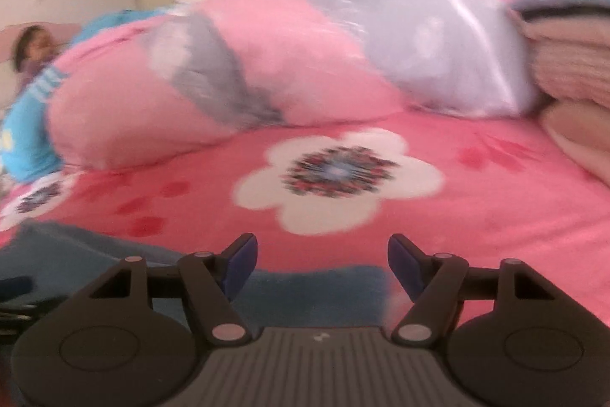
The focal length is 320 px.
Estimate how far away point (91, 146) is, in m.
0.461
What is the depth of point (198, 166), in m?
0.465
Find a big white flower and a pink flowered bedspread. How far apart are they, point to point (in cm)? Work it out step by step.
Big white flower: at (323, 186), depth ~ 35.6 cm
Pink flowered bedspread: at (490, 191), depth ~ 29.0 cm
Offset in the image plane ~ 17.0 cm
Depth offset = 35.6 - 29.0 = 6.6 cm
Straight-line distance = sqrt(offset in the image plane**2 + depth offset**2) = sqrt(17.0**2 + 6.6**2) = 18.2 cm
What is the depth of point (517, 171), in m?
0.316
